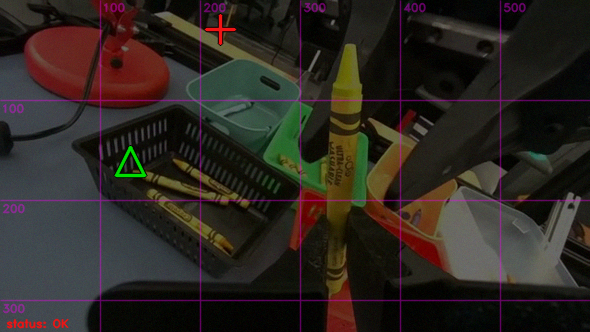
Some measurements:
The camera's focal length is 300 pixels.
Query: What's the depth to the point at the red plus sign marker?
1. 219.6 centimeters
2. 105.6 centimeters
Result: 1.
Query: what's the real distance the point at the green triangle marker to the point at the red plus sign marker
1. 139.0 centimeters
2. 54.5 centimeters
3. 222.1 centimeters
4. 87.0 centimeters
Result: 3.
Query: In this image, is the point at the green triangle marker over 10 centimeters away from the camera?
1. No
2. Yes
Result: 2.
